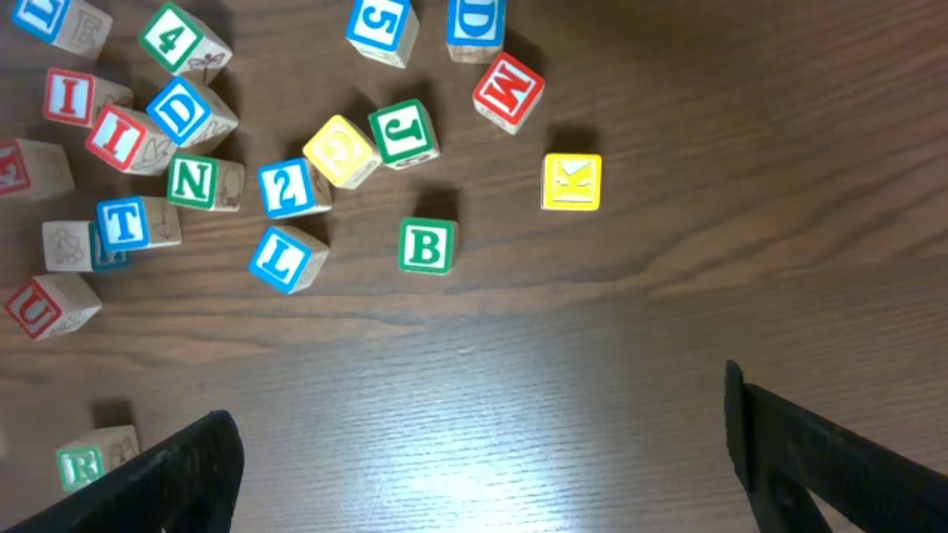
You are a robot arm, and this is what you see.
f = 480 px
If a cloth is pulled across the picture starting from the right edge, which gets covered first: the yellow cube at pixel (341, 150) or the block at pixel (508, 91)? the block
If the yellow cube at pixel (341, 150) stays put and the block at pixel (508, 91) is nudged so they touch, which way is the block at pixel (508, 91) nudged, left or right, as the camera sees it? left
